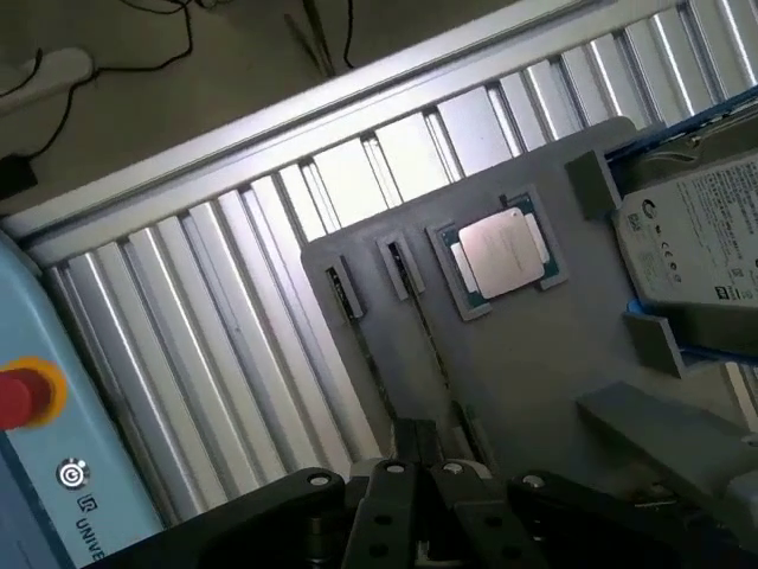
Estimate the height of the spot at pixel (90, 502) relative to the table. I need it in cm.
3.4 centimetres

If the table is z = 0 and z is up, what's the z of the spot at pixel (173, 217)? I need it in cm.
0.0 centimetres

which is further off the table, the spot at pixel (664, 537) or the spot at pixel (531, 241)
the spot at pixel (664, 537)

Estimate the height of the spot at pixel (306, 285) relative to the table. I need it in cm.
0.0 centimetres

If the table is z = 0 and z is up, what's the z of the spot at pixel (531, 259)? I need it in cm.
2.1 centimetres

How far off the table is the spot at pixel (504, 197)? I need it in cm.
1.6 centimetres

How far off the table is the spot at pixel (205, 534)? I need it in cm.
20.0 centimetres

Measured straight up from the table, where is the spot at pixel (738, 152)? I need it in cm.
11.2 centimetres

